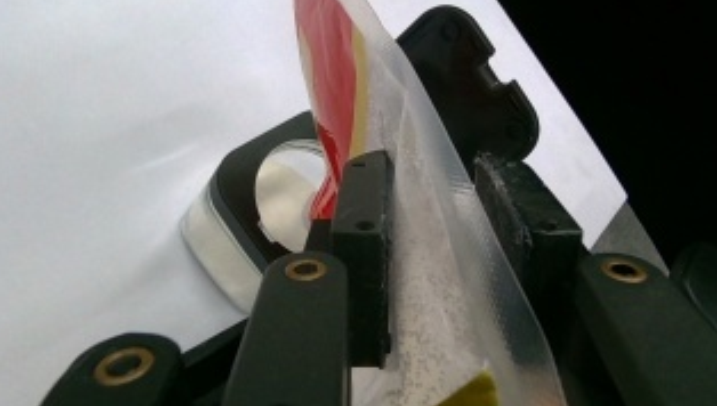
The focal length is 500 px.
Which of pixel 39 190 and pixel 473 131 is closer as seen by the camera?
pixel 473 131

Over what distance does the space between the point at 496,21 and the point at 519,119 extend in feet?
1.021

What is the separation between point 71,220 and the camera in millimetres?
251

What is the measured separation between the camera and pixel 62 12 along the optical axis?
276 millimetres

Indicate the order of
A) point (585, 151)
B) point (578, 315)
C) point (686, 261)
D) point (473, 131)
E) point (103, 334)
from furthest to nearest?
point (585, 151) → point (686, 261) → point (103, 334) → point (473, 131) → point (578, 315)

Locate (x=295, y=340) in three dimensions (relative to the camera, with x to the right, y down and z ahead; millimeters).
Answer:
(-8, 17, 62)

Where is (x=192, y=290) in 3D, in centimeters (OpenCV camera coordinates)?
(-8.7, 4.6, 26.9)

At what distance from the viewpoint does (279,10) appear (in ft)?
1.139

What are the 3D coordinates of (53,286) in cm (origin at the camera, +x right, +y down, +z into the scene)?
(-14.2, 3.9, 23.9)

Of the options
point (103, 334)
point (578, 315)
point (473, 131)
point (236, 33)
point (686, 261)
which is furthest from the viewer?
point (686, 261)

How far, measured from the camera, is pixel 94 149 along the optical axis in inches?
10.43

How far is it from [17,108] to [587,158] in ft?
1.478

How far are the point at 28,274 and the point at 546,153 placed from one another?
0.392 meters

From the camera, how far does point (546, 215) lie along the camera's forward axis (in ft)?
0.272

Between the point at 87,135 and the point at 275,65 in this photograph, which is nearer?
the point at 87,135

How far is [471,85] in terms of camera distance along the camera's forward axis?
0.199 meters

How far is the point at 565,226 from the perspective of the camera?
0.260ft

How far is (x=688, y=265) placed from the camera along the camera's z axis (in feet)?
1.307

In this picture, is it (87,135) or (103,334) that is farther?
(87,135)

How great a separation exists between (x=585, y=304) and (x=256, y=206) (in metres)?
0.160

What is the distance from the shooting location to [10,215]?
239 mm

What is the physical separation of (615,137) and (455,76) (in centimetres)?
81.7

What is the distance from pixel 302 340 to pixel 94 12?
0.293m
